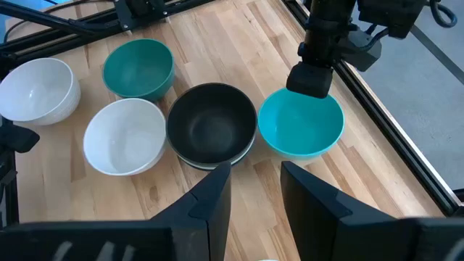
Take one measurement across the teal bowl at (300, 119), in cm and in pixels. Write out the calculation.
Real size ≈ 14.5 cm
Edges: (258, 118), (341, 132)
Size in the image = √((341 - 258)² + (132 - 118)²) = 84 px
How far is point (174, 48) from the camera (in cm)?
60.4
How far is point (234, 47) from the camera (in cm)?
59.9
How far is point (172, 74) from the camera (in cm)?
48.8
